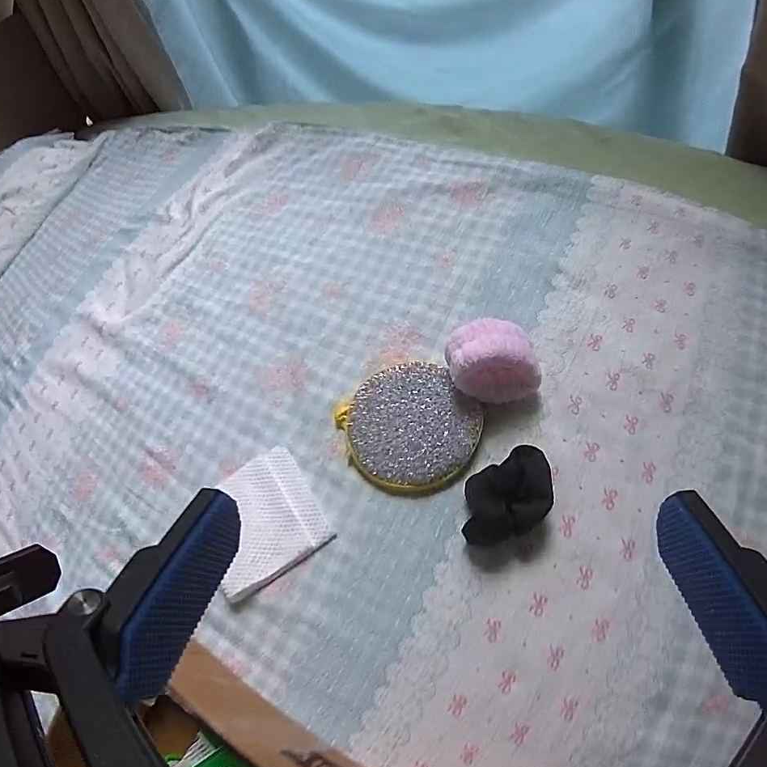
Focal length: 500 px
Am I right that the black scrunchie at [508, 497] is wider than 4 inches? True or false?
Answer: False.
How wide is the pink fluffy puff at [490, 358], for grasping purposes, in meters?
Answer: Around 0.064 meters.
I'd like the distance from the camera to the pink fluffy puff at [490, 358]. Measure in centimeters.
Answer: Around 35.8 centimeters.
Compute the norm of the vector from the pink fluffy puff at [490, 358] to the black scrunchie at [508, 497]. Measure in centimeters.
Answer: Around 10.0 centimeters.
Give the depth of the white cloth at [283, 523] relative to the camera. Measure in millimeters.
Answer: Around 365 millimeters.
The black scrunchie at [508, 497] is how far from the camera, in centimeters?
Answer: Around 32.3 centimeters.
